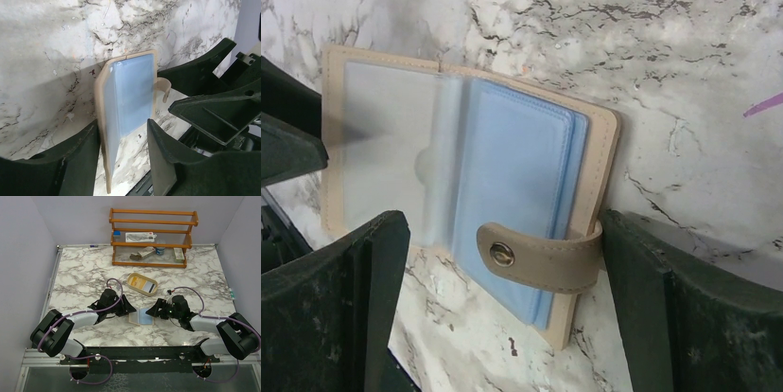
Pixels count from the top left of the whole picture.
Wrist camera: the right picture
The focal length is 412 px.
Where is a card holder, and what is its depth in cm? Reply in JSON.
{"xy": [513, 165], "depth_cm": 17.8}
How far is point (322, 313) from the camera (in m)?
0.085
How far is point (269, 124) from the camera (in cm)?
17.2
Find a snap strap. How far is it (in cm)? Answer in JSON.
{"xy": [535, 257], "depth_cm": 13.9}
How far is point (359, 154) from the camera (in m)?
0.214
